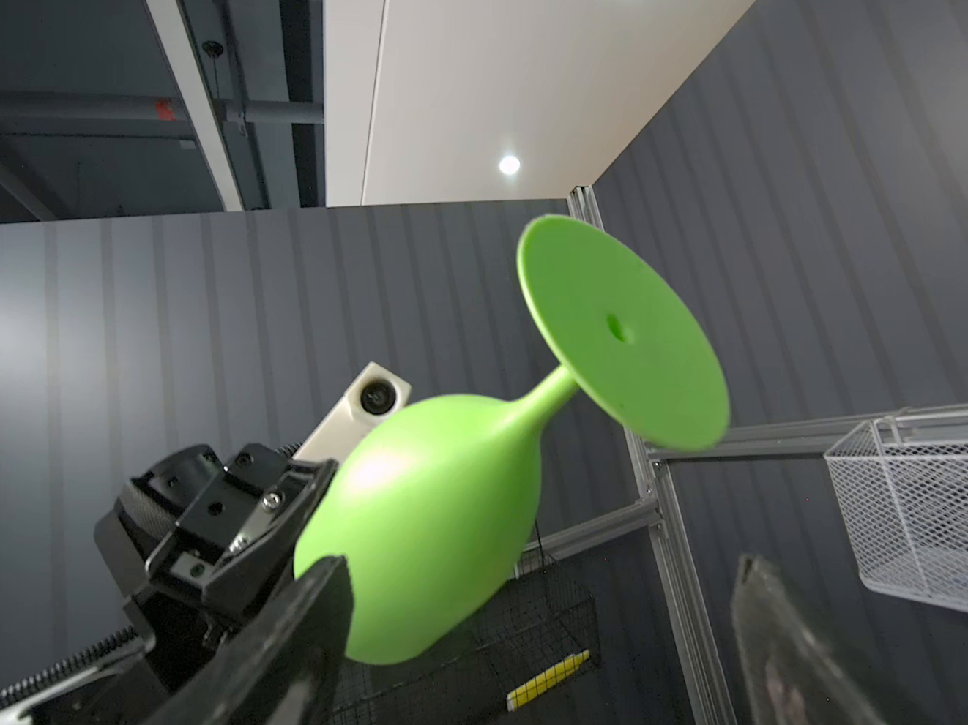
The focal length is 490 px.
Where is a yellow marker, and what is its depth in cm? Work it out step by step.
Position in the image: (562, 671)
Endpoints: (506, 705), (590, 653)
Size in pixels = sqrt((590 - 506)^2 + (705 - 653)^2) = 99 px
Actual size ≈ 11.4 cm
Distance from the camera = focal length * actual size / size in pixels = 490 * 11.4 / 99 = 56.4 cm
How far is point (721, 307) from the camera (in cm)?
70.8
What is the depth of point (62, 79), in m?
2.24
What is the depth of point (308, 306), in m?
0.74
